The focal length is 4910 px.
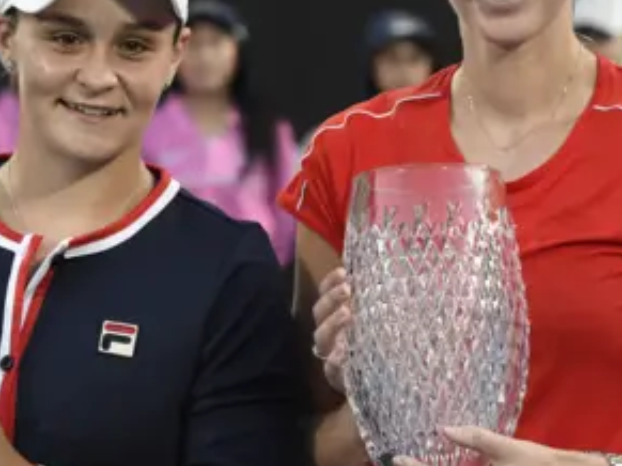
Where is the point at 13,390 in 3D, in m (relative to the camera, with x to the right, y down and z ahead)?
(-0.28, 0.15, 4.69)

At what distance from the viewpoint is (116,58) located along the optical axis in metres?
4.79

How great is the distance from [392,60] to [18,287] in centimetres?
1001

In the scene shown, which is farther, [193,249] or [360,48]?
[360,48]

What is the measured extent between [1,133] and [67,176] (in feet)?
32.5

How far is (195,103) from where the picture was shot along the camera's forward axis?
1427 centimetres

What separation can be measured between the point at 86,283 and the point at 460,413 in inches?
26.7

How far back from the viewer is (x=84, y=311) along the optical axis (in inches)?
188

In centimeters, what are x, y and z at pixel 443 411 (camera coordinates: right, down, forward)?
(11, 15, 424)

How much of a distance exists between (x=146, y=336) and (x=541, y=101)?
448 mm

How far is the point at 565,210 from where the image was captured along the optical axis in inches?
177

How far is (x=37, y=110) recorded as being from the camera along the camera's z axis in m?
4.84

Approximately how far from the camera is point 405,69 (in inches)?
578

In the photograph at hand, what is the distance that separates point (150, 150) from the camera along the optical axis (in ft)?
46.7

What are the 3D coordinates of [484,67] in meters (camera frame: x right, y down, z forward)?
(0.16, -0.16, 4.68)

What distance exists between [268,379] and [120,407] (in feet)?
0.59

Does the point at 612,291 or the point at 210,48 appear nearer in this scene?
the point at 612,291

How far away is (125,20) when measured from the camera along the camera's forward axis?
188 inches

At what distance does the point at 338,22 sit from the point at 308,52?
14 cm

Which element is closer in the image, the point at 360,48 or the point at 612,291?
the point at 612,291

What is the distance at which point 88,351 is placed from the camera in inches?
186
